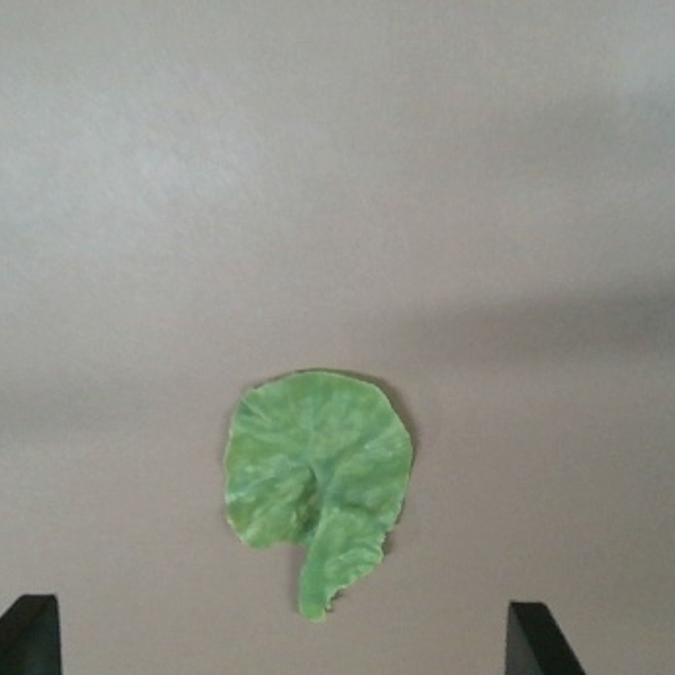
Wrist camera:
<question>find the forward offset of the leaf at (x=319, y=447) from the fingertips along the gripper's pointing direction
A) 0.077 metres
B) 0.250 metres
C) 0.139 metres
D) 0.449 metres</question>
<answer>B</answer>
